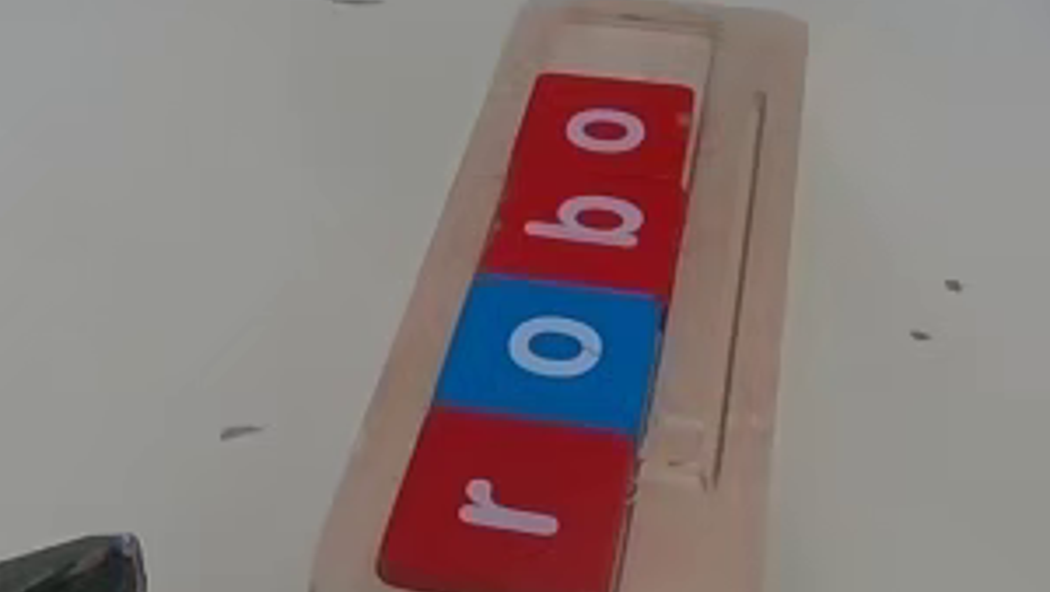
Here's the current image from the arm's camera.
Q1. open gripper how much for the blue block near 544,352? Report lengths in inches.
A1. About 1.1 inches across.

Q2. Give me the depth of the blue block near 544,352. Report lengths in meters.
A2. Maybe 0.194 meters.

